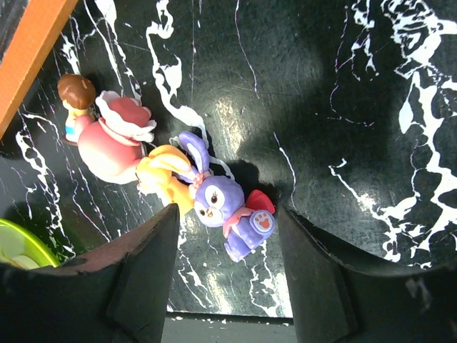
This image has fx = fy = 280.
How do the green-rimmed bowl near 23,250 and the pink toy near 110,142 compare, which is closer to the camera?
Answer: The pink toy.
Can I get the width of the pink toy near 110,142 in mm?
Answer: Roughly 49 mm.
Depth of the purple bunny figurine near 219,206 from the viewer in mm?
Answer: Roughly 170 mm.
